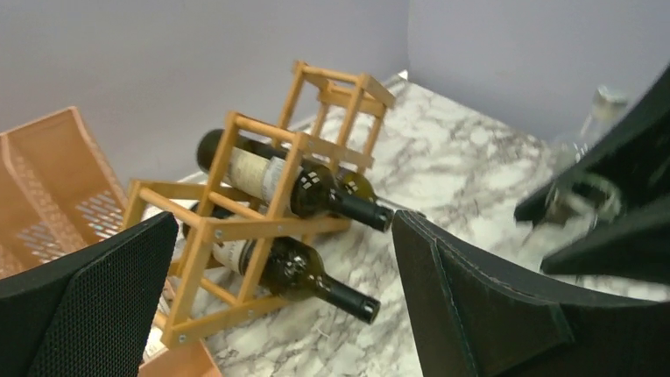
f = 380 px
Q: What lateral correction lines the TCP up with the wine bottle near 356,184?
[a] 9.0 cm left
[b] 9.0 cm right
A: [b] 9.0 cm right
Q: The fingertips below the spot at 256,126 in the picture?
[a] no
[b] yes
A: [b] yes
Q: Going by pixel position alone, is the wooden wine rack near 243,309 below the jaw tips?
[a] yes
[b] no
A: [a] yes
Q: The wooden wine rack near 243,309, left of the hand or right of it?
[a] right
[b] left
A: [b] left
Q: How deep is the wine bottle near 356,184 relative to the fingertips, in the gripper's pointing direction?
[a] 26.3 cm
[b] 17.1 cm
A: [a] 26.3 cm
